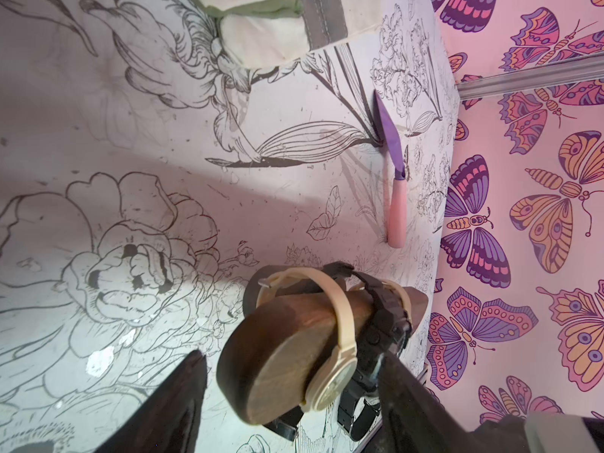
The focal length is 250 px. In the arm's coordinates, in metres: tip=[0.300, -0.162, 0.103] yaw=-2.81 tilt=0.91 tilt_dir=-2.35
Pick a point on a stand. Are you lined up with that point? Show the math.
Stand: at (265, 377)
Where the gripper would land if lowered vertically: (285, 360)
Offset right in the image ≈ -0.008 m
Offset up in the image ≈ -0.002 m
Image right, in the arm's axes = (cos(yaw), sin(yaw)) = (cos(-2.81), sin(-2.81)) = (-0.946, -0.326)
Image up, in the arm's axes = (-sin(yaw), cos(yaw)) = (0.326, -0.946)
Move = offset right * image right + offset up * image up = -0.008 * (-0.946, -0.326) + (-0.002) * (0.326, -0.946) = (0.007, 0.005) m
Target = tip + move = (0.300, -0.162) + (0.007, 0.005) = (0.307, -0.157) m
Length of the move = sqrt(0.007^2 + 0.005^2) = 0.009 m
Lined up (within 0.02 m)? 0.009 < 0.02, so yes
